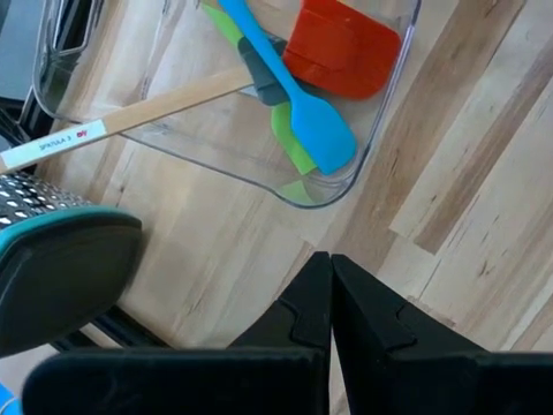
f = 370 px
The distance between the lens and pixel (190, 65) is 36.4 centimetres.
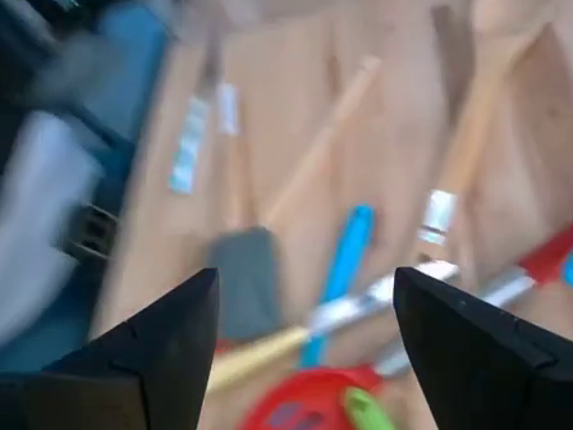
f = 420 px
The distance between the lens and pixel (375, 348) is 27.6 centimetres.
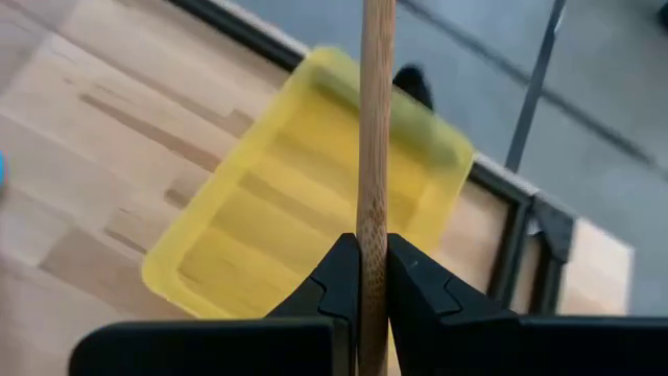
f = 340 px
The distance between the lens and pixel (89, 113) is 30.6 centimetres.
